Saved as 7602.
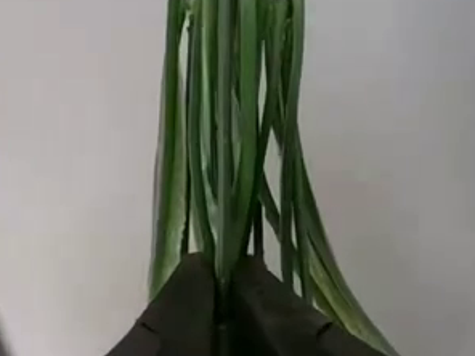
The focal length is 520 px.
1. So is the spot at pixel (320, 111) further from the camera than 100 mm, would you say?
Yes
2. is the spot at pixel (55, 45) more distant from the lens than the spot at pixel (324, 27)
Yes
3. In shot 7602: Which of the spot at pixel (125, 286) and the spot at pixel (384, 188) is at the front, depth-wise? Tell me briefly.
That would be the spot at pixel (384, 188).
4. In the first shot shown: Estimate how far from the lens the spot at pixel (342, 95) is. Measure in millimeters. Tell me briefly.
175 mm or so.
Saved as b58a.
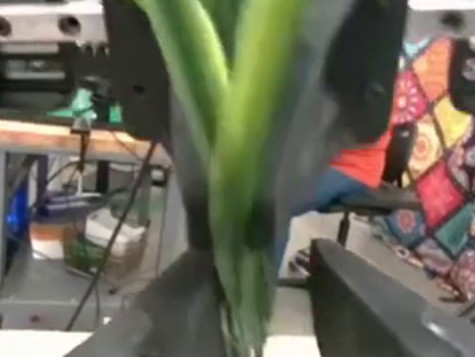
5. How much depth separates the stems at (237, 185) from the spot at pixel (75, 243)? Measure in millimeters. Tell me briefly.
Roughly 1832 mm.
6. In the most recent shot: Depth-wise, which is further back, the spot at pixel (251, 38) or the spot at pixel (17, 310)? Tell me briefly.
Farther: the spot at pixel (17, 310)
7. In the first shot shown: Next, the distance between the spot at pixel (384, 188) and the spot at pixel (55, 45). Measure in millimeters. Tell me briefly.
Roughly 140 mm.
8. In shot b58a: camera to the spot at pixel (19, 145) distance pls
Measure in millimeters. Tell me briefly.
The depth is 1791 mm.
